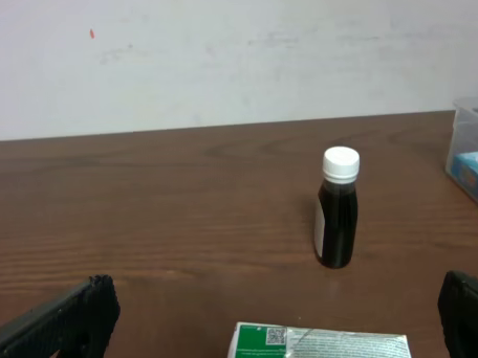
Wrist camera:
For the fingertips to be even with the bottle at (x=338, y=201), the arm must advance 7 inches.
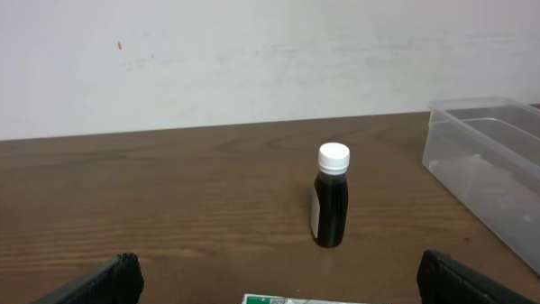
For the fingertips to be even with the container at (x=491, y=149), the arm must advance 9 inches.
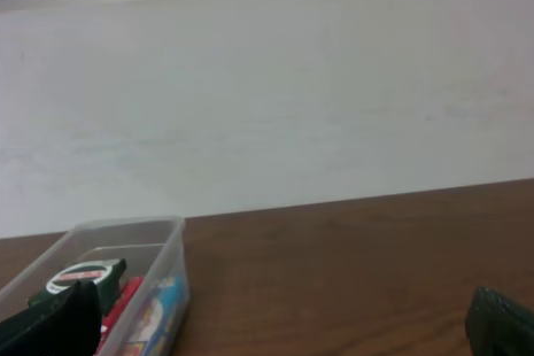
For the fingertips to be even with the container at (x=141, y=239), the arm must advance 11 inches.
